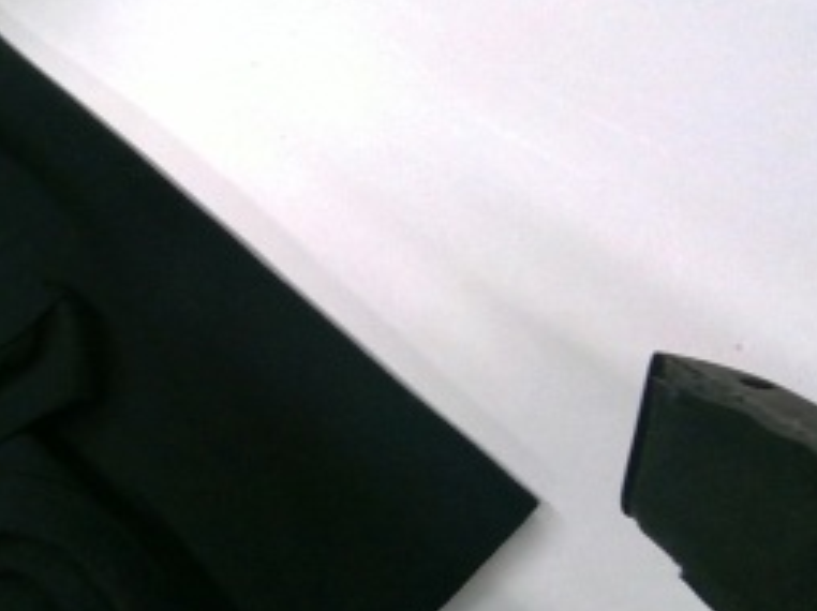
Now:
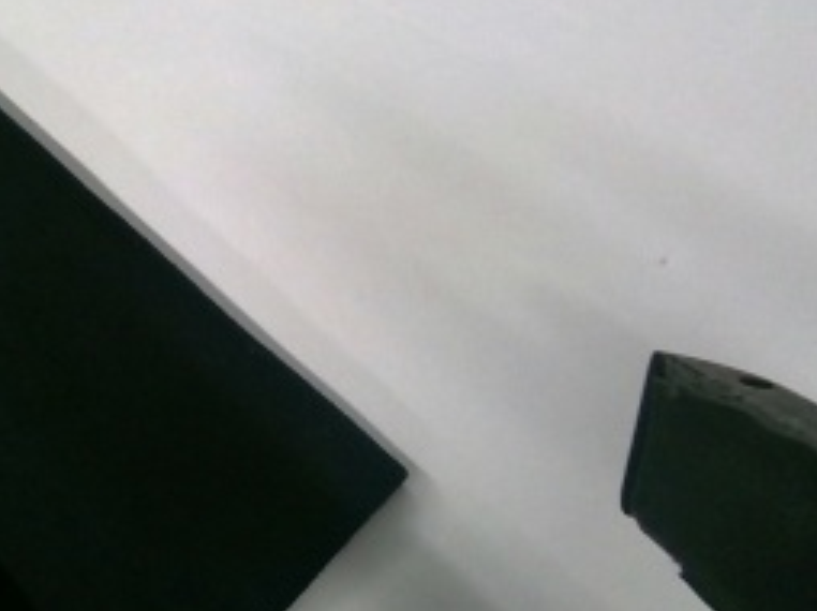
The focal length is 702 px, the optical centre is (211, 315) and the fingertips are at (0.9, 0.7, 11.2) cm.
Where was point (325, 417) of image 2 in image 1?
[466, 456]
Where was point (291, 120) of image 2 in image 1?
[426, 217]
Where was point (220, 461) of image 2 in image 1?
[381, 487]
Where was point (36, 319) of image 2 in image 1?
[222, 366]
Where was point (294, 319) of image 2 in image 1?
[437, 379]
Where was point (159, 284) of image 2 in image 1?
[324, 343]
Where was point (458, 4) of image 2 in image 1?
[563, 133]
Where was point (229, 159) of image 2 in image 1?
[375, 246]
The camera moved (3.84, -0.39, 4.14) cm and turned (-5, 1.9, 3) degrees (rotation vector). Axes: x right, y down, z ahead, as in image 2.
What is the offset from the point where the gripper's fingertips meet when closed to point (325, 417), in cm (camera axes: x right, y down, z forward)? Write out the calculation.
In image 1: (466, 456)
Lens distortion: small
Corrected for the turn = (466, 456) rotated by (5, -1.9, -3) degrees = (442, 379)
Disparity in x = 442 - 325 = 117 px
Pixels from centre = 442 - 211 = 231 px
Depth = (focal length * move right - pixels from centre * move ahead) / disparity = (702 * 3.84 - 231 * 4.14) / 117 = (2695.68 - 956.34) / 117 = 1739.34 / 117 = 14.9 cm
Right of the camera = (x - centre x) * depth / focal length = (325 - 211) * 14.9 / 702 = 2.4 cm
Down from the camera = (y - centre y) * depth / focal length = (417 - 315) * 14.9 / 702 = 2.2 cm
From the fingertips = (right, down, depth) - fingertips = (2.4, 2.2, 14.9) - (0.9, 0.7, 11.2) = (1.5, 1.5, 3.7) cm
Between the fingers? no
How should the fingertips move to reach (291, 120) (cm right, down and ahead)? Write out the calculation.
In image 1: (426, 217)
Lens distortion: small
Corrected for the turn = (426, 217) rotated by (5, -1.9, -3) degrees = (397, 144)
Disparity in x = 397 - 291 = 106 px
Pixels from centre = 397 - 211 = 186 px
Depth = (focal length * move right - pixels from centre * move ahead) / disparity = (702 * 3.84 - 186 * 4.14) / 106 = (2695.68 - 770.04) / 106 = 1925.64 / 106 = 18.2 cm
Right of the camera = (x - centre x) * depth / focal length = (291 - 211) * 18.2 / 702 = 2.1 cm
Down from the camera = (y - centre y) * depth / focal length = (120 - 315) * 18.2 / 702 = -5.1 cm
From the fingertips = (right, down, depth) - fingertips = (2.1, -5.1, 18.2) - (0.9, 0.7, 11.2) = (1.2, -5.8, 7.0) cm
Between the fingers? no
